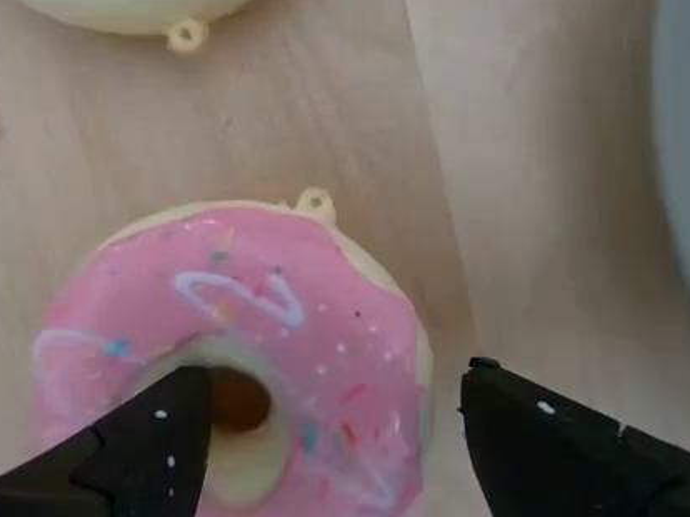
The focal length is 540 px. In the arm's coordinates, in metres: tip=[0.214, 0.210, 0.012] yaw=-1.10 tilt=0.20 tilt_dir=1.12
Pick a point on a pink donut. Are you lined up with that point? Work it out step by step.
Pink donut: pixel (232, 407)
Going straight down, the gripper lands at: (338, 377)
Offset right in the picture ≈ -0.021 m
Offset up in the picture ≈ -0.005 m
Picture right, in the arm's axes = (cos(yaw), sin(yaw)) = (cos(-1.10), sin(-1.10)) = (0.454, -0.891)
Picture up, in the arm's axes = (-sin(yaw), cos(yaw)) = (0.891, 0.454)
Move = offset right · picture right + offset up · picture up = -0.021 · (0.454, -0.891) + (-0.005) · (0.891, 0.454) = (-0.014, 0.016) m
Goal = tip + move = (0.214, 0.210) + (-0.014, 0.016) = (0.200, 0.226) m
Distance to move = √((-0.014)² + 0.016²) = 0.021 m
Lined up (within 0.02 m)? 0.021 ≥ 0.02, so no
